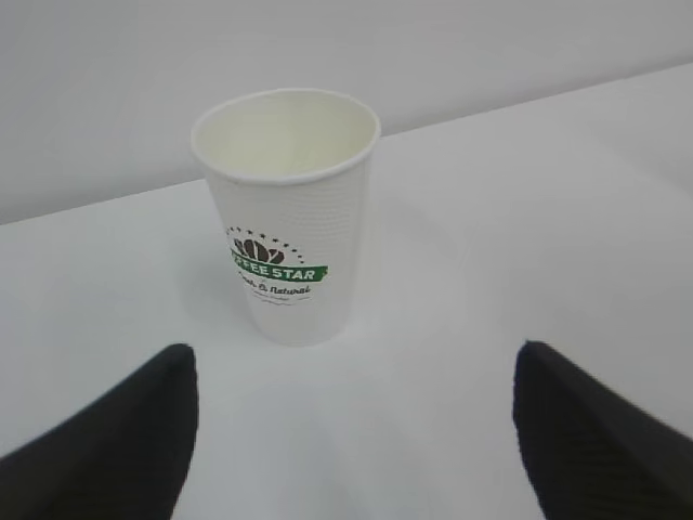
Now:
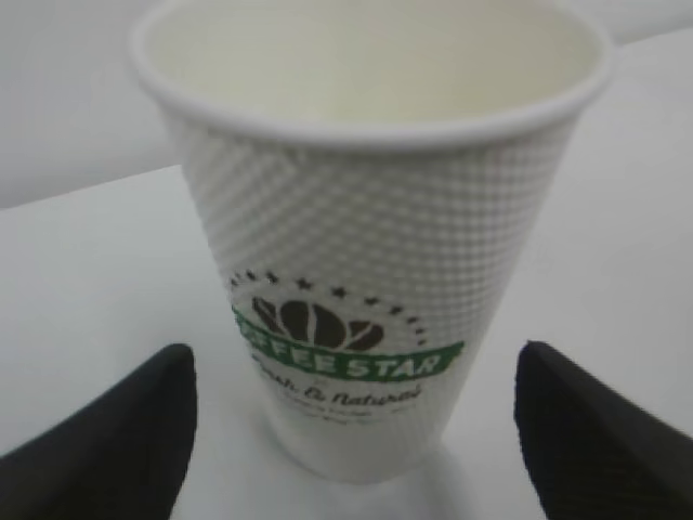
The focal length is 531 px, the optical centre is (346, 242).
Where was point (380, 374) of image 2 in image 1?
[287, 277]
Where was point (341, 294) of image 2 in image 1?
[263, 236]
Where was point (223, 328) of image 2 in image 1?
[236, 272]
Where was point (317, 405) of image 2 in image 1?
[265, 294]
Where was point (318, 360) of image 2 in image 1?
[261, 268]
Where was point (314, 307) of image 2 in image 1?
[255, 242]
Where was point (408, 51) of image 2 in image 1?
[325, 131]
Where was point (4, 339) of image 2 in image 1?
[119, 270]
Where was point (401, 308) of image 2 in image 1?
[288, 244]
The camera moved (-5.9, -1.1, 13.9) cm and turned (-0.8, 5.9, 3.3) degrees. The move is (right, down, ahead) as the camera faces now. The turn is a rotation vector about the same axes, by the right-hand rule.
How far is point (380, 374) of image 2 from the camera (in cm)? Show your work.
Same point in image 1: (287, 277)
Lens distortion: small
Without the rotation = (287, 277) rotated by (0.8, -5.9, -3.3) degrees = (233, 275)
Shift in x = 233 - 380 = -147 px
Pixels from centre = 233 - 346 = -113 px
Depth = (focal length * move right - pixels from centre * move ahead) / shift = (531 * (-5.9) - (-113) * 13.9) / (-147) = (-3132.9 - (-1570.7)) / (-147) = -1562.2 / (-147) = 10.6 cm
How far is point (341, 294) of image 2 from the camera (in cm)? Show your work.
Same point in image 1: (263, 236)
Lens distortion: small
Without the rotation = (263, 236) rotated by (0.8, -5.9, -3.3) degrees = (205, 235)
Shift in x = 205 - 341 = -136 px
Pixels from centre = 205 - 346 = -141 px
Depth = (focal length * move right - pixels from centre * move ahead) / shift = (531 * (-5.9) - (-141) * 13.9) / (-136) = (-3132.9 - (-1959.9)) / (-136) = -1173 / (-136) = 8.6 cm
